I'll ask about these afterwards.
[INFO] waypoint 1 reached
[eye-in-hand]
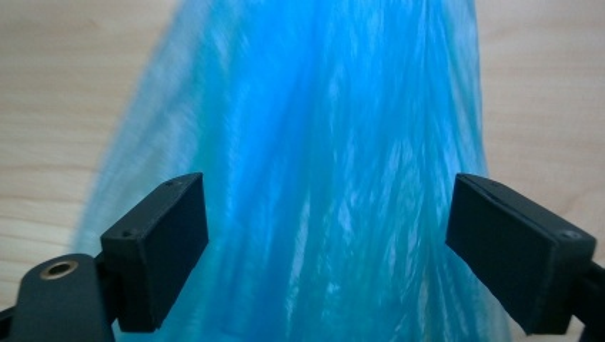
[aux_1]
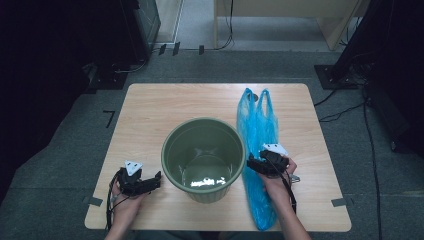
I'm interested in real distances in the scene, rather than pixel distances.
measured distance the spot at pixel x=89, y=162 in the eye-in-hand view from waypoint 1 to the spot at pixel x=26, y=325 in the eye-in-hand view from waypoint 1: 123mm
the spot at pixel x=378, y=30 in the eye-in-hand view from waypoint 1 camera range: 186mm
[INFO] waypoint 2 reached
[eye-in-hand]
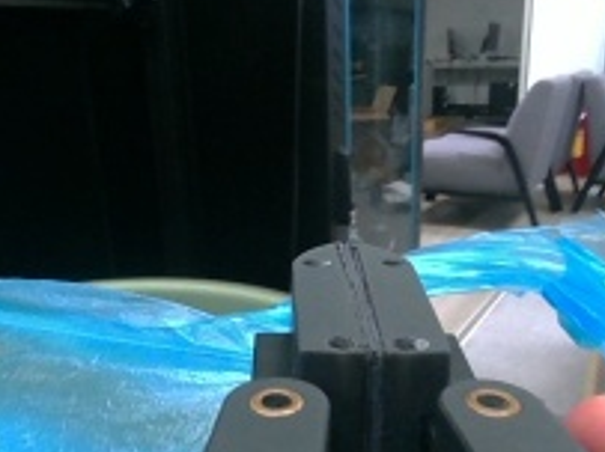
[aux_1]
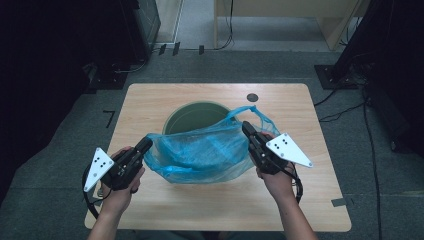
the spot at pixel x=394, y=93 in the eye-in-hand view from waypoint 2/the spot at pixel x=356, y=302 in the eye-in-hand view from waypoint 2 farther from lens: the spot at pixel x=394, y=93 in the eye-in-hand view from waypoint 2
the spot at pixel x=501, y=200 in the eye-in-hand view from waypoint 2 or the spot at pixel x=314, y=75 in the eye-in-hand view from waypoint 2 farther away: the spot at pixel x=501, y=200 in the eye-in-hand view from waypoint 2
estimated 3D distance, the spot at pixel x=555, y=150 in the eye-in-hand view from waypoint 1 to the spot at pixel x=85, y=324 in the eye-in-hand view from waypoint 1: 186mm
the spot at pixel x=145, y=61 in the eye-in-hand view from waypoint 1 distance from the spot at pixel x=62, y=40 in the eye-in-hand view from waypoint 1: 62mm
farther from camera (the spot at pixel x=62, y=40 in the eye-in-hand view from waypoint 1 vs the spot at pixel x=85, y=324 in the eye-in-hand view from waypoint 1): the spot at pixel x=62, y=40 in the eye-in-hand view from waypoint 1
